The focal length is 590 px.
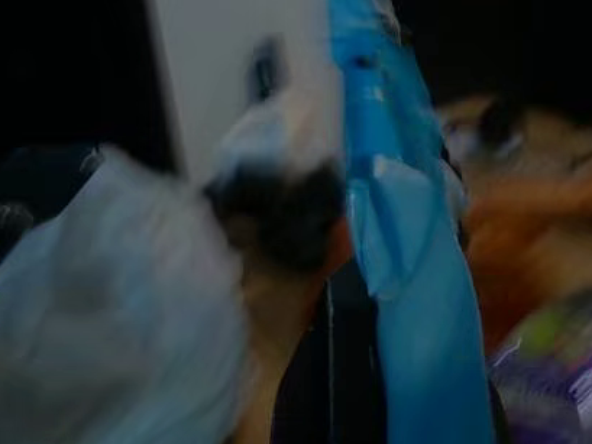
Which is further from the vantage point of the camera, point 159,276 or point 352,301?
point 159,276

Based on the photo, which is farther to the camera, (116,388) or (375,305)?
(116,388)

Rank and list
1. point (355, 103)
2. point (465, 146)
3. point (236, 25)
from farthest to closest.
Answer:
1. point (236, 25)
2. point (465, 146)
3. point (355, 103)

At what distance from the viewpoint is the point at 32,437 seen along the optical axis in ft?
0.889

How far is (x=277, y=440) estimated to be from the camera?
0.071 metres

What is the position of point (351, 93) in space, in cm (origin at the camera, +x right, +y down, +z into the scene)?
(1.1, -2.6, 11.3)

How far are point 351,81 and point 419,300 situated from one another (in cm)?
6.0

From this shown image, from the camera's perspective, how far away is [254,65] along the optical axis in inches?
36.51

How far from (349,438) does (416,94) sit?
73mm

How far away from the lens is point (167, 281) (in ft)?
0.936

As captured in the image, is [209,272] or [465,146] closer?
[209,272]

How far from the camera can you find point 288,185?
1.475 ft

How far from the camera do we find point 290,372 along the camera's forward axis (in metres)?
0.077

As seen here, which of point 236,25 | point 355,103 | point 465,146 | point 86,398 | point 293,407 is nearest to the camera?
point 293,407

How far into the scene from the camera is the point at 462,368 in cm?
6.8

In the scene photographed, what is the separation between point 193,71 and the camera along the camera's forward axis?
88.3 centimetres

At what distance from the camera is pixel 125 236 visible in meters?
0.284

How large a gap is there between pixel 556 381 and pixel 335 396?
0.715ft

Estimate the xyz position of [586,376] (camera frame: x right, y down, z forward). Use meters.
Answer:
(0.127, 0.067, 0.253)

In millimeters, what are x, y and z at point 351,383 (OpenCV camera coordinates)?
(6, 19, 70)

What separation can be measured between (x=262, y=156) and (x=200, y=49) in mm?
392

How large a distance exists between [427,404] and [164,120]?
0.867 metres

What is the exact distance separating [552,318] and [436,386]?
23.4 cm
